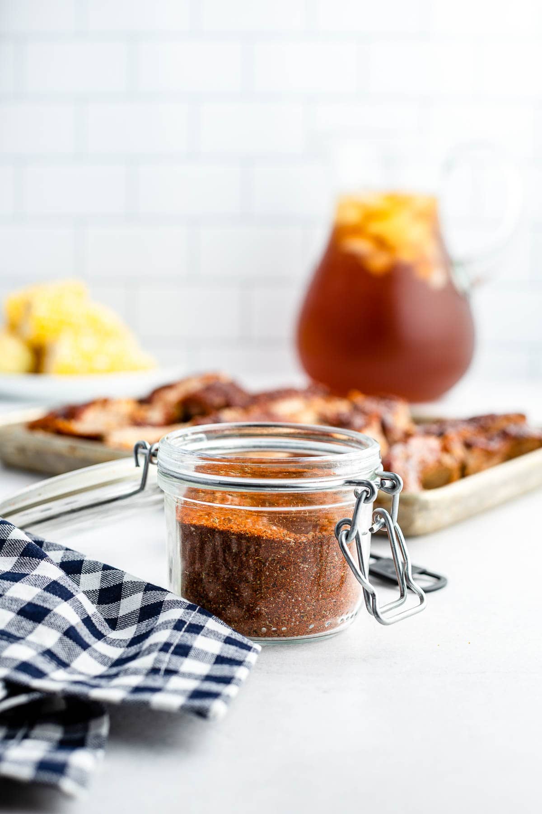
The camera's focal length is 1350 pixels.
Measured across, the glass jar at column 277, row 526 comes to 0.09 m.
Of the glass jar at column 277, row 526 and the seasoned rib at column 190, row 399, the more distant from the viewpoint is the seasoned rib.
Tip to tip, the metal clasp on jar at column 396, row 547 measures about 0.06 m.
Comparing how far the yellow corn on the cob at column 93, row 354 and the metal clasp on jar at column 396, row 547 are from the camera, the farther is the yellow corn on the cob.
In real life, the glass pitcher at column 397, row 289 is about 0.21 m long.
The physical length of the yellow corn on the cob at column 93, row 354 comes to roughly 0.09 m.
